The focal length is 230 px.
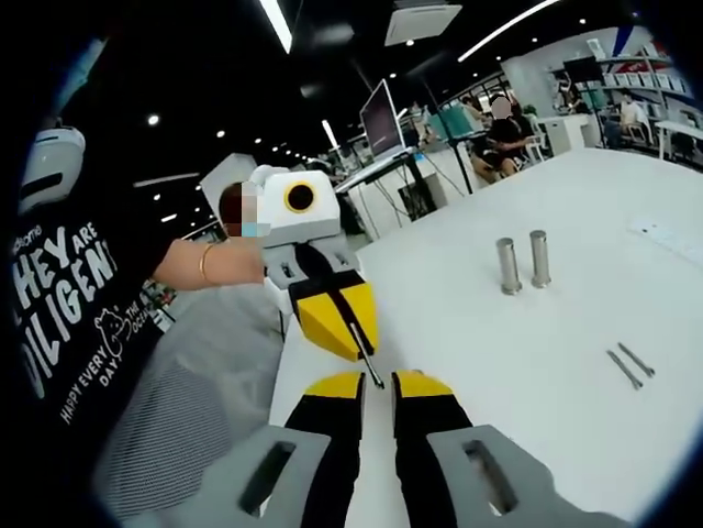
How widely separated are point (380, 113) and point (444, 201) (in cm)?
157.5

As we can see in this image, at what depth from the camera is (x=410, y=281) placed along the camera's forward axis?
368 mm

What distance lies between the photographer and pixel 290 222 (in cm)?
18.9

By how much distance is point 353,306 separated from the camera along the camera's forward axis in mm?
137

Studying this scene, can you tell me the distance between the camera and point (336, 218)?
0.209 metres

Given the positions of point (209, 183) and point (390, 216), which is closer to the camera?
point (390, 216)

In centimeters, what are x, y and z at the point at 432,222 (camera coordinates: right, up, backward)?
(15.9, 11.2, -54.4)

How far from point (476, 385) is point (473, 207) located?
1.480 ft

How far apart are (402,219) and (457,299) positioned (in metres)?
1.932

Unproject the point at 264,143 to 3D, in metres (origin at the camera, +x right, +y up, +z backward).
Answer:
(-2.156, 2.636, -4.062)

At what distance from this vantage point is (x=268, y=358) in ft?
1.113

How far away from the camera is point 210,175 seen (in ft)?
10.343

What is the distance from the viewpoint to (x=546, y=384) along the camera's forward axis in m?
0.129

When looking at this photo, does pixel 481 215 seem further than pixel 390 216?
No

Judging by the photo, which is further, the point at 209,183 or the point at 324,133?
the point at 324,133

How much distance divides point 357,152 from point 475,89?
334.8 centimetres

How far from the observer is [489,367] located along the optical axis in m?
0.176

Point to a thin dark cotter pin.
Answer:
[365, 356]
